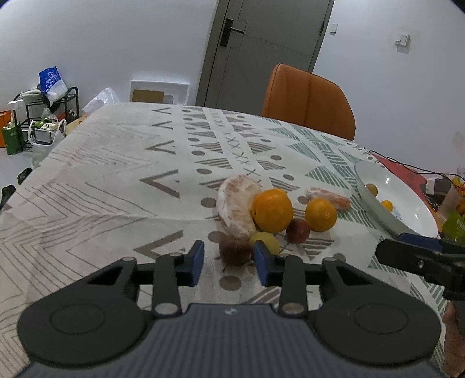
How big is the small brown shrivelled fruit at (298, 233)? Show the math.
Real size ~ 2.4 cm
Edges: (298, 218), (298, 243)
Apparent size = 243 - 218 = 25 px
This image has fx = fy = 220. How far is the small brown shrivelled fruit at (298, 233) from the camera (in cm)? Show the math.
Depth = focal length * real size / apparent size = 220 * 2.4 / 25 = 21.1 cm
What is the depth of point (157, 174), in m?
0.235
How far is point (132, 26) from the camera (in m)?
1.082
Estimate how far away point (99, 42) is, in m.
1.086
